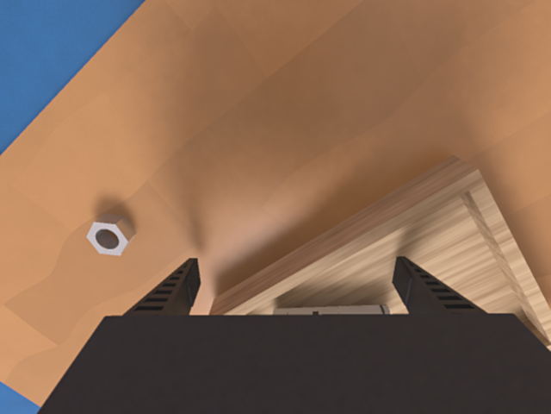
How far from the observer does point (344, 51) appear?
0.125 meters

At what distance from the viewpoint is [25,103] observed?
143 millimetres

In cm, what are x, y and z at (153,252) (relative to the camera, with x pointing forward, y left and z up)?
(17.3, 7.0, -2.6)

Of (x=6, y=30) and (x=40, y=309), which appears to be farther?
(x=40, y=309)

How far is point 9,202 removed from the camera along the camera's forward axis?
0.540 feet

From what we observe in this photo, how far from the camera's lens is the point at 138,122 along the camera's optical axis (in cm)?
14.2

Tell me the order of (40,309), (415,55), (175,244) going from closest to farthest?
(415,55) → (175,244) → (40,309)

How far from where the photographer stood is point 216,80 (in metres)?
0.133

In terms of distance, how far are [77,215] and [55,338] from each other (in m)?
0.106

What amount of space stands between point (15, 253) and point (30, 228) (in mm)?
23

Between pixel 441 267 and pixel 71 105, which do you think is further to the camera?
pixel 441 267

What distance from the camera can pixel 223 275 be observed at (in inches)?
7.00

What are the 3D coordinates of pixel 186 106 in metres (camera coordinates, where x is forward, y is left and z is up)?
(0.138, 0.041, 0.046)

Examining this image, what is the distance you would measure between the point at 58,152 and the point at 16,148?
0.022m

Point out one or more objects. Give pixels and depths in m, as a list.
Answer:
- tray (433,241): 0.157 m
- nut (106,239): 0.166 m

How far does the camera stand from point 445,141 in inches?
5.45

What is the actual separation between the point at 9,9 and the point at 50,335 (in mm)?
194

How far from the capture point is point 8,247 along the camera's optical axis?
0.583 feet
